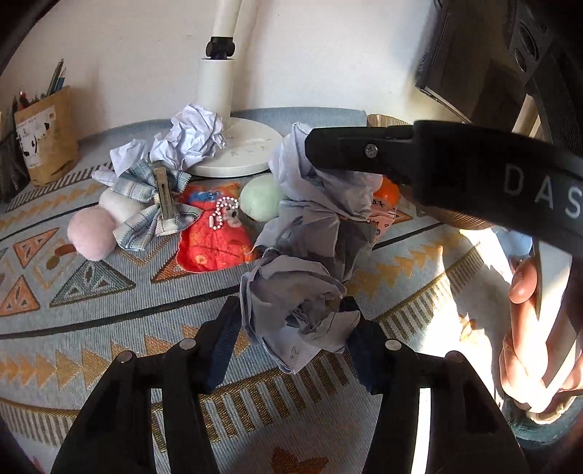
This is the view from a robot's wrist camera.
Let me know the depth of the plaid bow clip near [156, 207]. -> ~5.5 in.
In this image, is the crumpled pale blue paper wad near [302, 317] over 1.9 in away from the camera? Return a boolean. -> True
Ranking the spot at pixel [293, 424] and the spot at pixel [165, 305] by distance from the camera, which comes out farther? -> The spot at pixel [165, 305].
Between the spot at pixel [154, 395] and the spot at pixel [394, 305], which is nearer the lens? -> The spot at pixel [154, 395].
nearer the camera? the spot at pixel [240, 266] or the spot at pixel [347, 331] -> The spot at pixel [347, 331].
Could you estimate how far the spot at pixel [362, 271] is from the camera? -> ~7.1 in.
